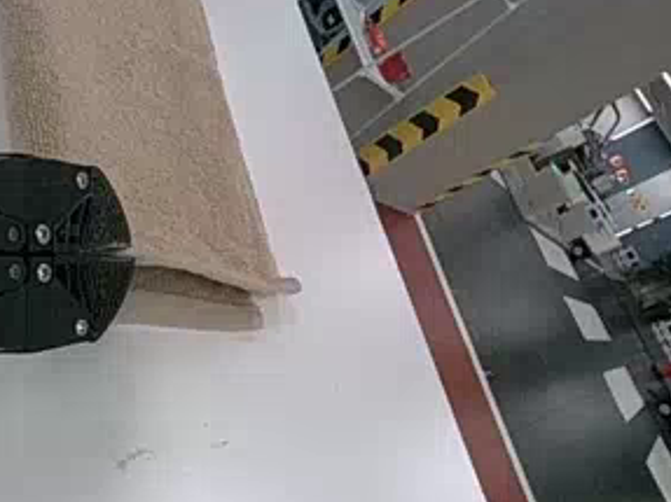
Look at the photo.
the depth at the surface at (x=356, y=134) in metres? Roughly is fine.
2.4 metres
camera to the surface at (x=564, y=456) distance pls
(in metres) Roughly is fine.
3.4 metres
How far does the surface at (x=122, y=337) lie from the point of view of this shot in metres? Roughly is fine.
0.2 metres
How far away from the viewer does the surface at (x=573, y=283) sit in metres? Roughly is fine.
7.2 metres
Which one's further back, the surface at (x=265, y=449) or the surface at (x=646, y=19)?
the surface at (x=646, y=19)
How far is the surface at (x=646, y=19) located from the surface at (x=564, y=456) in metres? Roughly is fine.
2.6 metres
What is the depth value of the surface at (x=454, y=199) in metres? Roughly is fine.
4.2 metres
